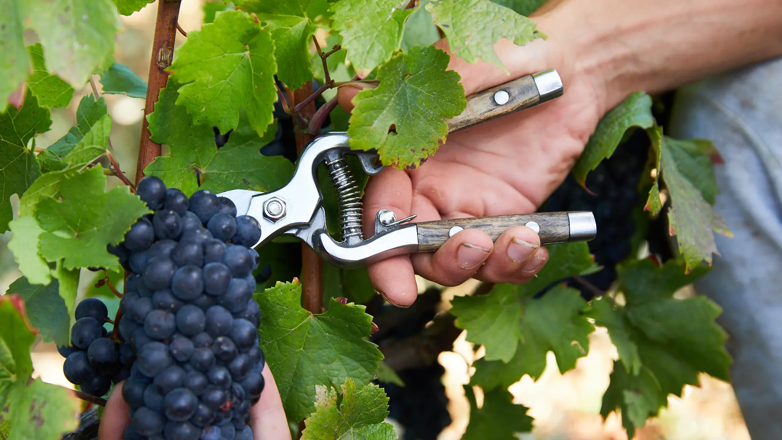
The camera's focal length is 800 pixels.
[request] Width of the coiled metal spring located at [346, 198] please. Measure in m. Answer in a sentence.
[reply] The coiled metal spring located at [346, 198] measures 0.011 meters across.
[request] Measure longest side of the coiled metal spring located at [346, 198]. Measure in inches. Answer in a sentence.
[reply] The estimated length of the coiled metal spring located at [346, 198] is 1.5 inches.
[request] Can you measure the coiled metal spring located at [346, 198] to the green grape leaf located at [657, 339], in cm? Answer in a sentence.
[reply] Measured in 3D, the distance from the coiled metal spring located at [346, 198] to the green grape leaf located at [657, 339] is 22.0 centimeters.
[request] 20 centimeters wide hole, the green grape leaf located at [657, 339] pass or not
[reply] Yes.
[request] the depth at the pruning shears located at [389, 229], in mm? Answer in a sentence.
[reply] The camera is separated from the pruning shears located at [389, 229] by 392 millimeters.
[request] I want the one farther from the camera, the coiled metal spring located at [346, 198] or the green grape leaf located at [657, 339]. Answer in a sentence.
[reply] For the coiled metal spring located at [346, 198] versus the green grape leaf located at [657, 339], the deeper object is the green grape leaf.
